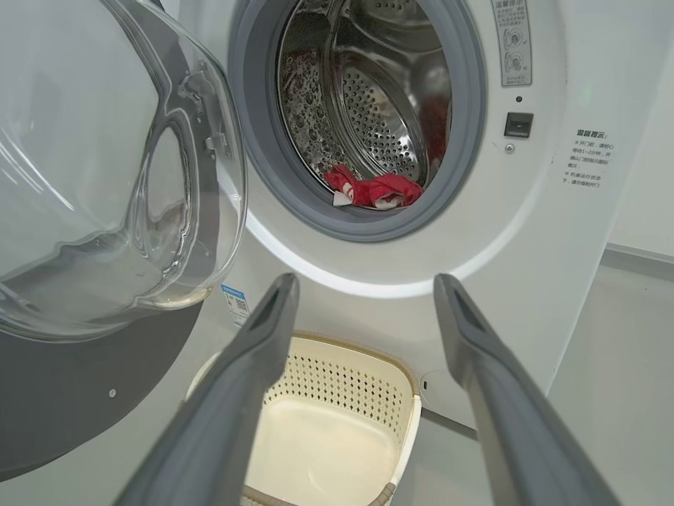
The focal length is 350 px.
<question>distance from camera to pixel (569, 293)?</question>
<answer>31.9 centimetres</answer>
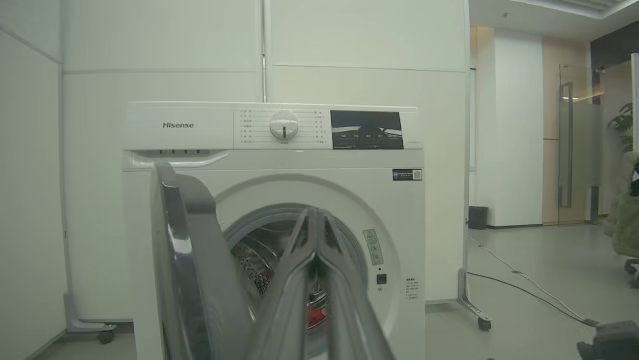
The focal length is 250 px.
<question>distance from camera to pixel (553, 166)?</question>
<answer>291.6 centimetres</answer>
